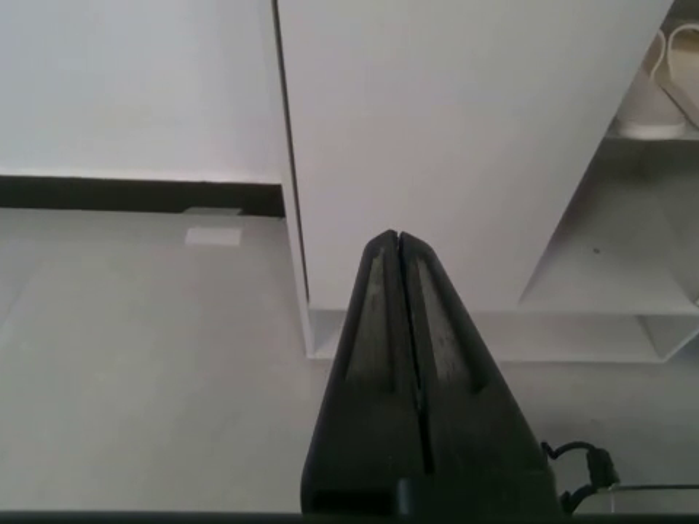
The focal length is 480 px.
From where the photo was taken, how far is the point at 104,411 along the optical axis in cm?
53.7

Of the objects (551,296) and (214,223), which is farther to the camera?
(214,223)

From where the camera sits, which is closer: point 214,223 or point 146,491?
point 146,491

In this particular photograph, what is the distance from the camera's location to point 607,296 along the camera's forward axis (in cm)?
50.7

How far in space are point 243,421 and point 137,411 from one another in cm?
12.1

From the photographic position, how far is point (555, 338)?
0.596m

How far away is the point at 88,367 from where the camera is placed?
56.7 cm

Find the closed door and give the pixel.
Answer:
[462, 131]

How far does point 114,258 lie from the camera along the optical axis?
0.656 m

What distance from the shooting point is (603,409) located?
1.832ft

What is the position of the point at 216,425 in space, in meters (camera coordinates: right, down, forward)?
(-0.149, 0.184, 0.534)

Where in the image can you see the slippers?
(696,88)

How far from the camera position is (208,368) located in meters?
0.571

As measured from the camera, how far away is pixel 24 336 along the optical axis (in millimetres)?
585

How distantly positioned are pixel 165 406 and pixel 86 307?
0.583 ft

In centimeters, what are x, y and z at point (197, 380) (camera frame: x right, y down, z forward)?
(-17.9, 14.0, 56.2)

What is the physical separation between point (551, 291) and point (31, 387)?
597 millimetres

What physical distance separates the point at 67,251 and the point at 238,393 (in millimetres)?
324
